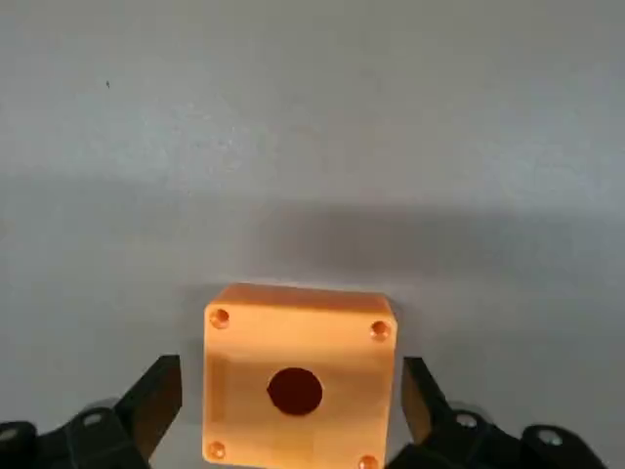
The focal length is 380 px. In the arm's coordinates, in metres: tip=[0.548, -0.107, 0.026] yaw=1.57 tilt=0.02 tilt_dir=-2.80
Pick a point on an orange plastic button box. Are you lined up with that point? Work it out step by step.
Orange plastic button box: at (298, 371)
Where the gripper would land: (294, 362)
Error right in the image ~ 0.002 m
Error up in the image ~ -0.004 m
Image right, in the arm's axes = (cos(yaw), sin(yaw)) = (cos(1.57), sin(1.57)) = (0.001, 1.000)
Image up, in the arm's axes = (-sin(yaw), cos(yaw)) = (-1.000, 0.001)
Move = error right * image right + error up * image up = 0.002 * (0.001, 1.000) + (-0.004) * (-1.000, 0.001) = (0.004, 0.002) m
New position = tip + move = (0.548, -0.107) + (0.004, 0.002) = (0.552, -0.105) m
Length of the move = sqrt(0.004**2 + 0.002**2) = 0.004 m
Lined up (within 0.02 m)? 0.004 < 0.02, so yes
